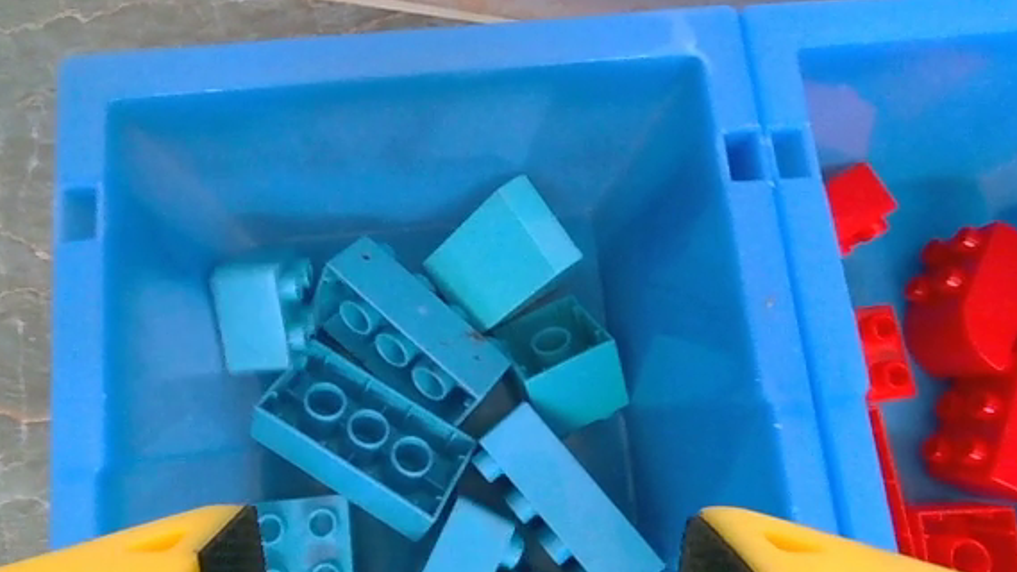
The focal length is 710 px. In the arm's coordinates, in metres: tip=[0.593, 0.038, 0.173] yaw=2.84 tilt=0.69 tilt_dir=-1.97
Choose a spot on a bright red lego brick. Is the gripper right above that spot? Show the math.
Bright red lego brick: at (969, 295)
Going straight down, the gripper lands at: (447, 489)
Gap right in the image ≈ 0.171 m
Gap up in the image ≈ 0.057 m
Image right, in the arm's axes = (cos(yaw), sin(yaw)) = (cos(2.84), sin(2.84)) = (-0.955, 0.297)
Image up, in the arm's axes = (-sin(yaw), cos(yaw)) = (-0.297, -0.955)
Move = gap right × image right + gap up × image up = 0.171 × (-0.955, 0.297) + 0.057 × (-0.297, -0.955) = (-0.180, -0.004) m
Goal = tip + move = (0.593, 0.038) + (-0.180, -0.004) = (0.413, 0.034) m
Distance to move = √((-0.180)² + (-0.004)²) = 0.180 m
Lined up (within 0.02 m)? 0.180 ≥ 0.02, so no
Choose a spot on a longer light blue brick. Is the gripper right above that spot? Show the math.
Longer light blue brick: at (588, 537)
Going straight down, the gripper lands at: (447, 489)
Gap right in the image ≈ 0.041 m
Gap up in the image ≈ -0.014 m
Image right, in the arm's axes = (cos(yaw), sin(yaw)) = (cos(2.84), sin(2.84)) = (-0.955, 0.297)
Image up, in the arm's axes = (-sin(yaw), cos(yaw)) = (-0.297, -0.955)
Move = gap right × image right + gap up × image up = 0.041 × (-0.955, 0.297) + (-0.014) × (-0.297, -0.955) = (-0.035, 0.026) m
Goal = tip + move = (0.593, 0.038) + (-0.035, 0.026) = (0.558, 0.064) m
Distance to move = √((-0.035)² + 0.026²) = 0.044 m
Lined up (within 0.02 m)? 0.044 ≥ 0.02, so no
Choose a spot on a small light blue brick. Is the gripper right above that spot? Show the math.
Small light blue brick: at (510, 251)
Going straight down, the gripper lands at: (447, 489)
Gap right in the image ≈ 0.018 m
Gap up in the image ≈ 0.070 m
Image right, in the arm's axes = (cos(yaw), sin(yaw)) = (cos(2.84), sin(2.84)) = (-0.955, 0.297)
Image up, in the arm's axes = (-sin(yaw), cos(yaw)) = (-0.297, -0.955)
Move = gap right × image right + gap up × image up = 0.018 × (-0.955, 0.297) + 0.070 × (-0.297, -0.955) = (-0.038, -0.062) m
Goal = tip + move = (0.593, 0.038) + (-0.038, -0.062) = (0.555, -0.024) m
Distance to move = √((-0.038)² + (-0.062)²) = 0.073 m
Lined up (within 0.02 m)? 0.073 ≥ 0.02, so no
